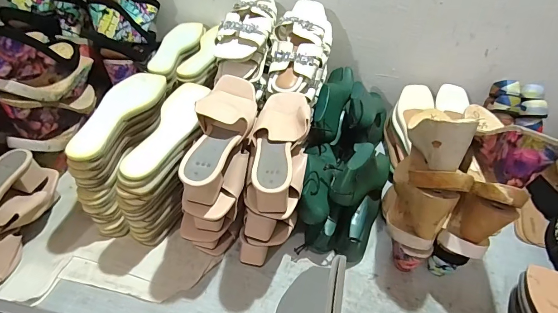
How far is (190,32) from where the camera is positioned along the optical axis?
2.824ft

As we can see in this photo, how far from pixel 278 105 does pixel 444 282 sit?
0.45 meters

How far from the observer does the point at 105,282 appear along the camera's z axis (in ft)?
1.97

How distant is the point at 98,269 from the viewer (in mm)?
620

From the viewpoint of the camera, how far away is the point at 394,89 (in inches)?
35.27

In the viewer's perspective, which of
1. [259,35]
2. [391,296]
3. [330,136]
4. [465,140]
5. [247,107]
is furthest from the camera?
[330,136]

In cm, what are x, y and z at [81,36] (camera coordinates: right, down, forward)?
(-44.5, -27.1, 78.8)

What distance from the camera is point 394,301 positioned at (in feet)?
2.02

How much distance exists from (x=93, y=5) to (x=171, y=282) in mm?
571

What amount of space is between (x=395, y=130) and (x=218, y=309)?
0.56 meters

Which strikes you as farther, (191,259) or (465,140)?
(191,259)

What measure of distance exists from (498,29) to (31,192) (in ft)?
3.22

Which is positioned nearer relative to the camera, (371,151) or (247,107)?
(247,107)

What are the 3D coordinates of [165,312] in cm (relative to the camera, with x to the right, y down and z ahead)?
(-18.5, 25.4, 57.0)

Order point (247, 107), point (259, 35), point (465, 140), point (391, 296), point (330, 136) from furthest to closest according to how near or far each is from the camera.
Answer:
point (330, 136) → point (259, 35) → point (391, 296) → point (247, 107) → point (465, 140)

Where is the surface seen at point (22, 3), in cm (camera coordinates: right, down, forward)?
(-55.0, -32.9, 74.9)

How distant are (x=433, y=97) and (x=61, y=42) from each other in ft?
2.76

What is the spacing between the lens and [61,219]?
0.70 metres

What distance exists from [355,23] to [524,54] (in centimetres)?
38.2

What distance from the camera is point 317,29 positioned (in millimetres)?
715

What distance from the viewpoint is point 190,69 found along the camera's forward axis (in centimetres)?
75.8

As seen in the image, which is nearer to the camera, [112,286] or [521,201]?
[521,201]

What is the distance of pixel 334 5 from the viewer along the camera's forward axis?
79.7 centimetres
